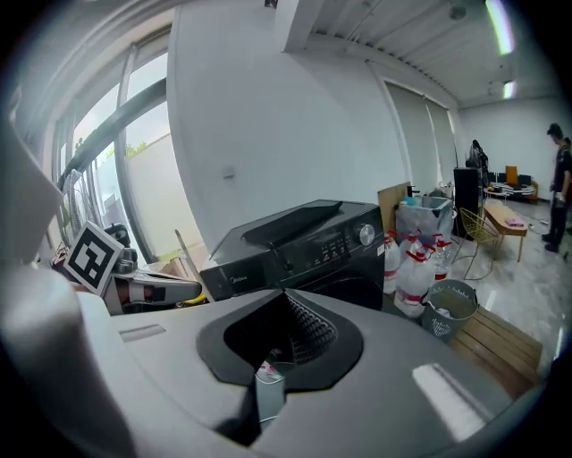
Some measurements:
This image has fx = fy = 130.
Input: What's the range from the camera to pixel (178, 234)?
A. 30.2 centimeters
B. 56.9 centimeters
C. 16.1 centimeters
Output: B
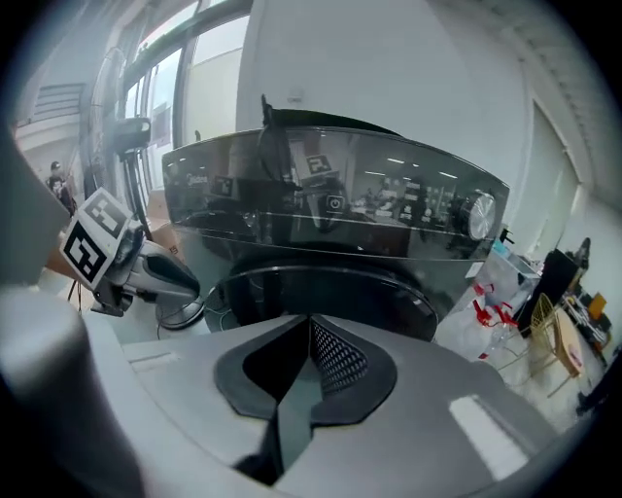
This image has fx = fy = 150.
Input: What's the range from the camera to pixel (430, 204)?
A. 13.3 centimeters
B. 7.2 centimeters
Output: A
